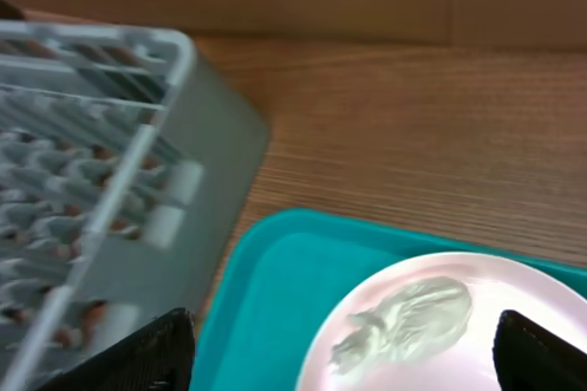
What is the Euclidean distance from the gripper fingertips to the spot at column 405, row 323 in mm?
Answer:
The fingertips are 131 mm from the spot at column 405, row 323.
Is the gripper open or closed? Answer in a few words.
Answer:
It is open.
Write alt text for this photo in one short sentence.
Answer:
A crumpled white wad sits on a pale plate on a teal tray, beside a grey rack on a wooden surface.
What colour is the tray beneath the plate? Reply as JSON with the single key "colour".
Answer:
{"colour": "teal"}
